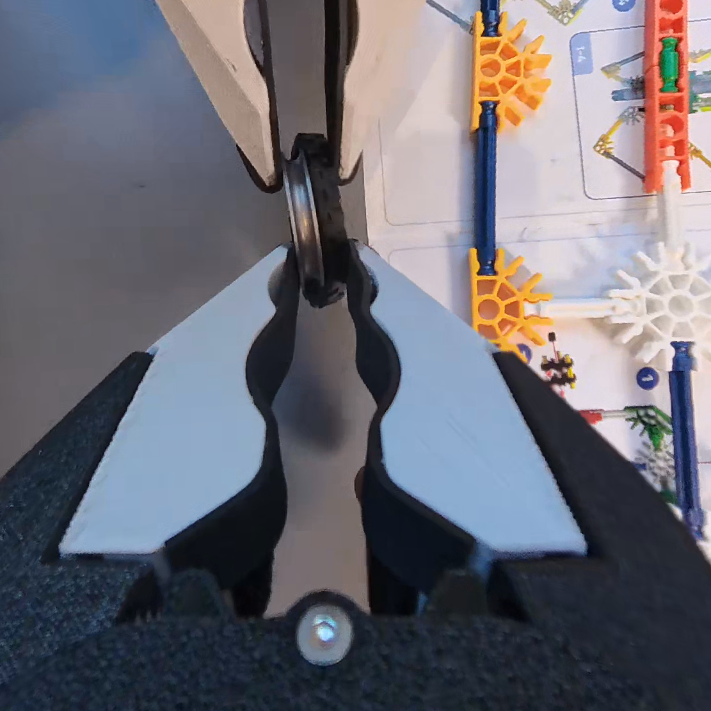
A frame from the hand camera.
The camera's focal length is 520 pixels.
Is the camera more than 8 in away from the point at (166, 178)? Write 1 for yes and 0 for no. 0
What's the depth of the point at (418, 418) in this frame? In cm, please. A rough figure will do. 8
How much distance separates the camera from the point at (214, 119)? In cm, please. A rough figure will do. 16
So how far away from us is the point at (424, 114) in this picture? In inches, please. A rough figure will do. 6
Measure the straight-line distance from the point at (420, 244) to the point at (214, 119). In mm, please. 80
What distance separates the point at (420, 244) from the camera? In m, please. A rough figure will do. 0.16
